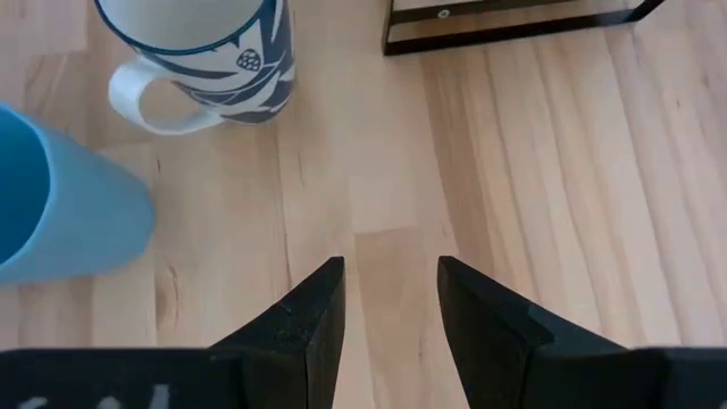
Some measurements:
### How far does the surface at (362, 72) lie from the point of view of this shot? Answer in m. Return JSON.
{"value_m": 0.276}

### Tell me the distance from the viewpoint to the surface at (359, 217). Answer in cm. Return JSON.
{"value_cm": 25.8}

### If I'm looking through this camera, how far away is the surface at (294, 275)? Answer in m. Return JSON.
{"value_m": 0.251}

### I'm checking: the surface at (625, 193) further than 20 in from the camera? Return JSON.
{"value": false}

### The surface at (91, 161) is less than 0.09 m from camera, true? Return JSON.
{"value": false}

